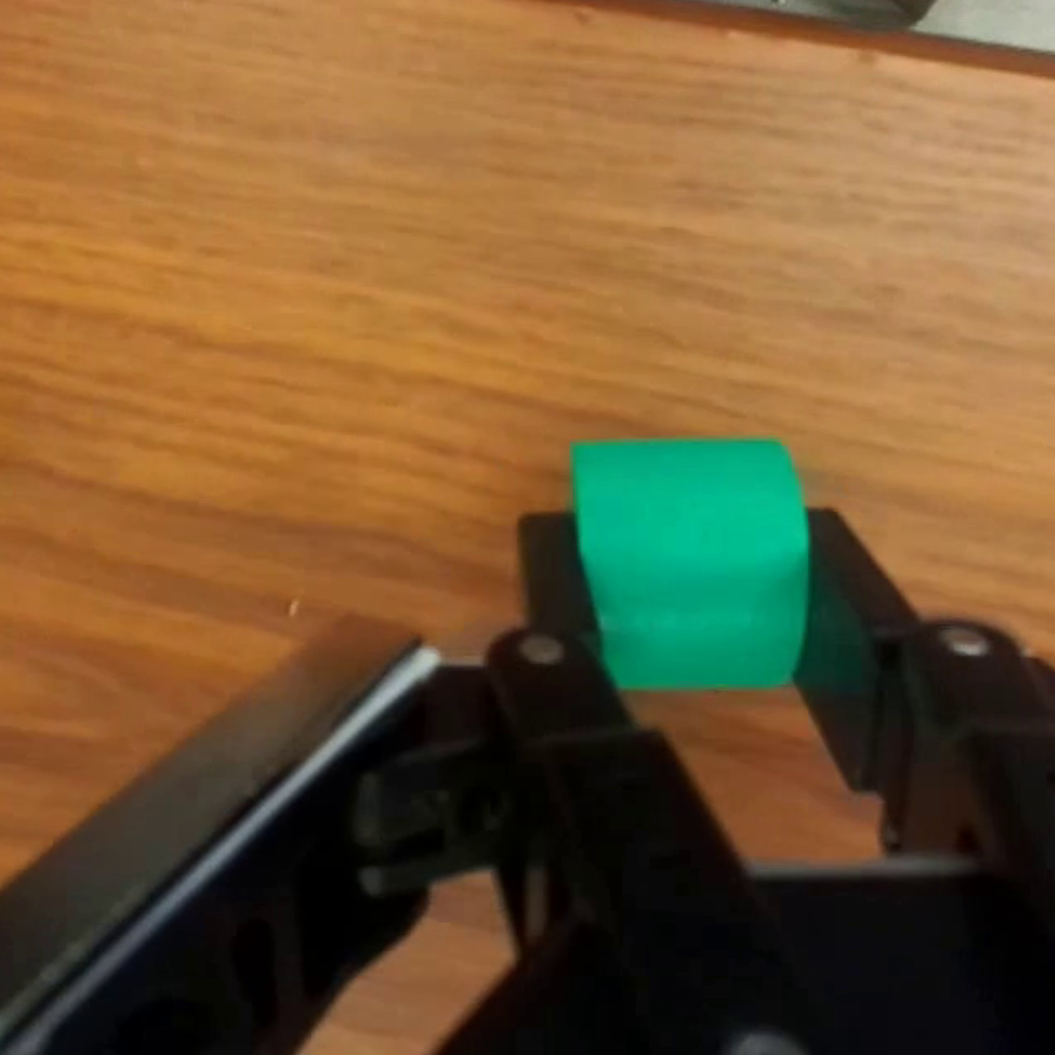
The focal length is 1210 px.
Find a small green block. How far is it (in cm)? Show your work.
Position in the image: (684, 502)
Opposite edges: (689, 439), (695, 687)
Size in pixels = √((695 − 689)² + (687 − 439)²) = 248 px
Actual size ≈ 3.4 cm
Distance = focal length × actual size ÷ size in pixels = 1210 × 3.4 ÷ 248 = 16.6 cm
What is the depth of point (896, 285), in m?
0.194
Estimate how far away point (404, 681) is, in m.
0.120
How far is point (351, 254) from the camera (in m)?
0.204
